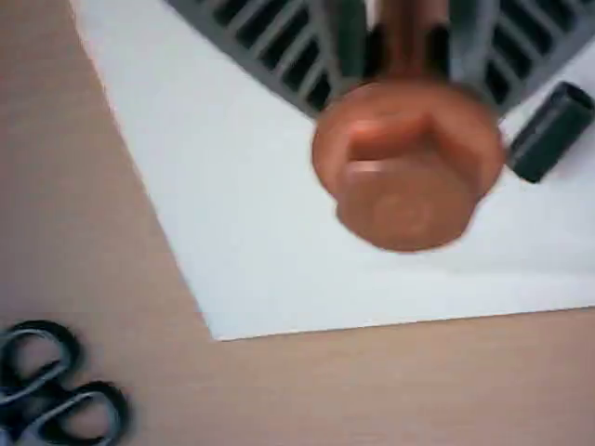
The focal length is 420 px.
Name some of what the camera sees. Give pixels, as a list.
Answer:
- white paper (278, 232)
- black sleeve (549, 130)

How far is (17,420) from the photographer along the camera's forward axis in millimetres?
237

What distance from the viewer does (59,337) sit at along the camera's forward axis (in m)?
0.25

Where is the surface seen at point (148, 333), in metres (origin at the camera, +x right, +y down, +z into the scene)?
(-0.089, 0.074, 0.270)

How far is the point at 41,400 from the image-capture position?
24.4 centimetres

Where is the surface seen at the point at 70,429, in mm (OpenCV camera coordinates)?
(-126, 123, 246)

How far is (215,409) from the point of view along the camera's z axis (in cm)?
27.1

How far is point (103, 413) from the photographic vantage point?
0.832ft

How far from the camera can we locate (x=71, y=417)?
0.813ft

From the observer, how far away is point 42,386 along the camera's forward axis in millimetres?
246

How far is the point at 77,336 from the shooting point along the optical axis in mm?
261
